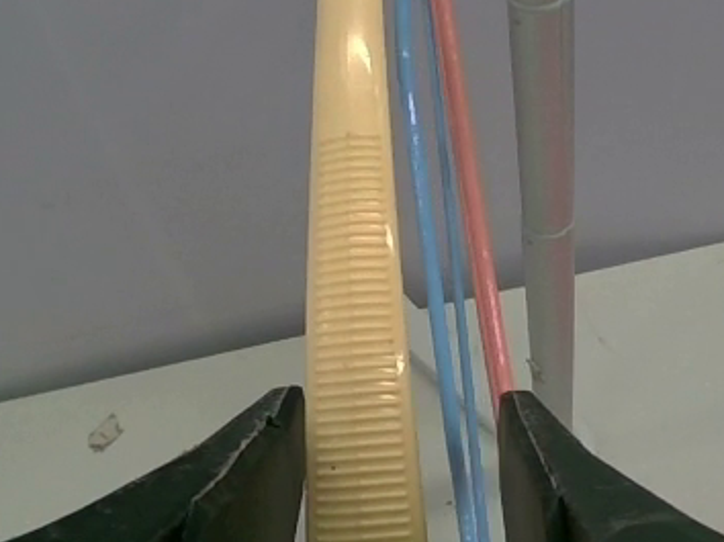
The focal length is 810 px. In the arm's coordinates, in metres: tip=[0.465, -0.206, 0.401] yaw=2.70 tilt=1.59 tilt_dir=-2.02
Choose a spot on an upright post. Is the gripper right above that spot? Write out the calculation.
Upright post: pixel (540, 125)
Where the gripper would land: (399, 406)
Offset right in the picture ≈ 0.042 m
Offset up in the picture ≈ 0.152 m
Picture right, in the arm's axes = (cos(yaw), sin(yaw)) = (cos(2.70), sin(2.70)) = (-0.904, 0.427)
Picture up, in the arm's axes = (-sin(yaw), cos(yaw)) = (-0.427, -0.904)
Move = offset right × picture right + offset up × picture up = 0.042 × (-0.904, 0.427) + 0.152 × (-0.427, -0.904) = (-0.103, -0.119) m
Goal = tip + move = (0.465, -0.206) + (-0.103, -0.119) = (0.362, -0.325) m
Length of the move = √((-0.103)² + (-0.119)²) = 0.157 m
Lined up (within 0.02 m)? 0.157 ≥ 0.02, so no
